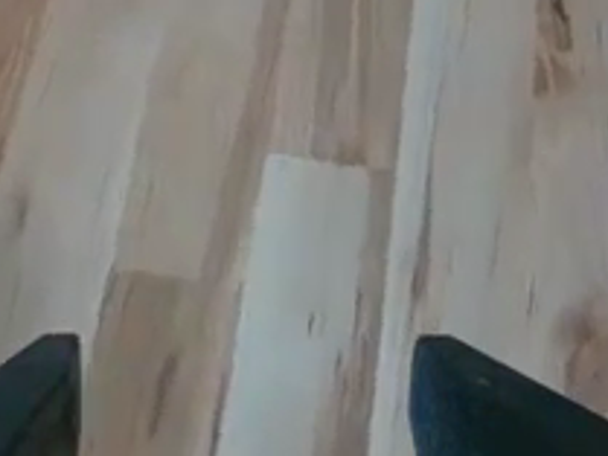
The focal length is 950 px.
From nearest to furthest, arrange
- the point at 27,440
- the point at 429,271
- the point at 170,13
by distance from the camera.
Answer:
1. the point at 27,440
2. the point at 429,271
3. the point at 170,13

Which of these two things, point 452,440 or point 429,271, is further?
point 429,271

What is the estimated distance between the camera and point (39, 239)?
0.301 meters

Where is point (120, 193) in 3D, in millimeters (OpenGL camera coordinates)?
(-62, 12, -310)

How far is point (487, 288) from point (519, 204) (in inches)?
1.28

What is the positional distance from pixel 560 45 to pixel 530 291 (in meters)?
0.095

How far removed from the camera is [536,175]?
1.073 feet

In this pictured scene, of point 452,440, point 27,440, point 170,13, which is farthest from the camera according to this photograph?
point 170,13

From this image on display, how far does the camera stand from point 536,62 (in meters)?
0.345

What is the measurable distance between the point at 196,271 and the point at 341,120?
2.92 inches

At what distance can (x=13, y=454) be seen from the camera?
0.235 ft

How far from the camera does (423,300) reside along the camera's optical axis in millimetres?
306

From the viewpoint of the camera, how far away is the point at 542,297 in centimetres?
31.0

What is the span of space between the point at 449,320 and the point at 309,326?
0.044 meters

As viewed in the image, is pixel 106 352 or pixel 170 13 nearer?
pixel 106 352

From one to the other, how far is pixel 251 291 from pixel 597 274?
4.35 inches

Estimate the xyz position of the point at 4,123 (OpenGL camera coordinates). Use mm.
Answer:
(-104, 36, -316)

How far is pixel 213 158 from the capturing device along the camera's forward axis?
318mm

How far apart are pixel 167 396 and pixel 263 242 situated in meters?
0.059

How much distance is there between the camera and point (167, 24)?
0.338 meters

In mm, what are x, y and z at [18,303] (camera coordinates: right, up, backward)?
(-91, -24, -292)

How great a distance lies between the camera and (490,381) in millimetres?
96

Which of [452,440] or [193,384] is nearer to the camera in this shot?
[452,440]
